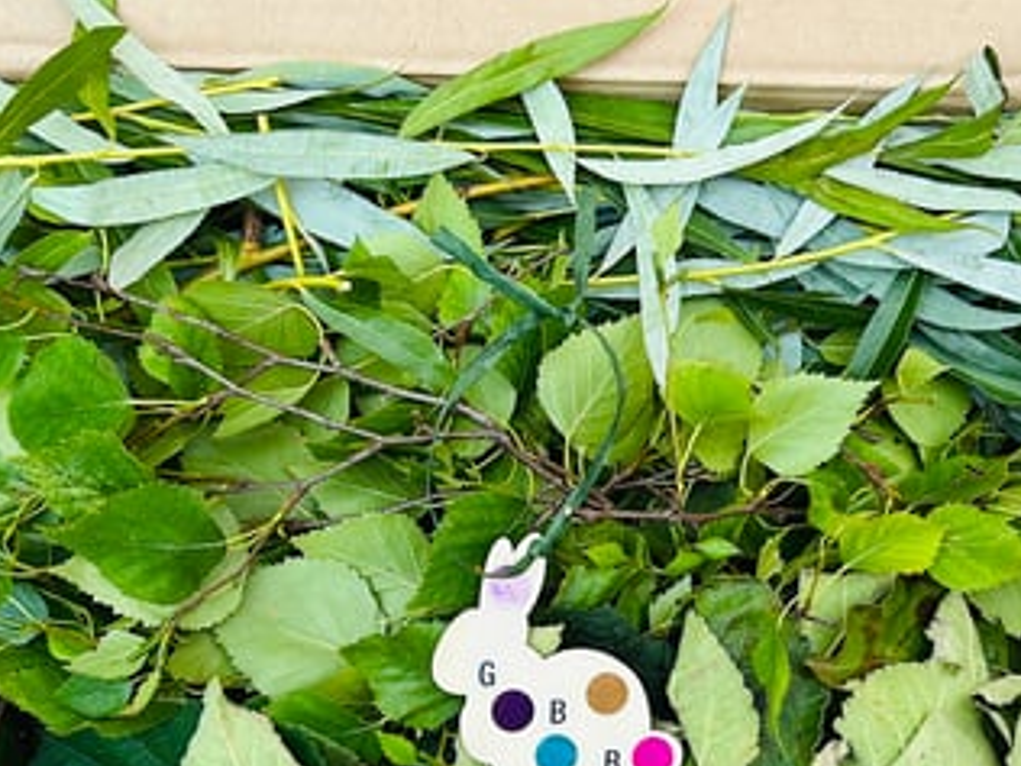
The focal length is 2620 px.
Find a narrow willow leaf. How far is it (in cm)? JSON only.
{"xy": [327, 153], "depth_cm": 73.3}
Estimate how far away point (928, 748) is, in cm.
70.4
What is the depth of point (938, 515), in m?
0.72
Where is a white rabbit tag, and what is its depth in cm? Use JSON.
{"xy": [547, 702], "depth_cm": 70.4}
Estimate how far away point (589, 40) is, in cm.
73.5
